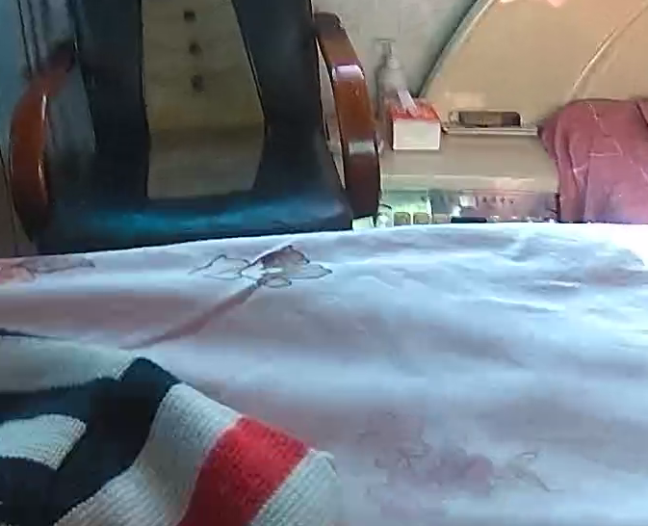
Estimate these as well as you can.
**Question:** Taking the surface at 481,236 as the closer one, how much farther is the surface at 123,140?
**Answer:** 1040 mm

**Question:** Now find how far the surface at 347,214 is from the surface at 354,90.
**Answer:** 205 mm

**Question:** Checking: how far is the surface at 634,278 from my camera right now?
**Answer:** 303 mm

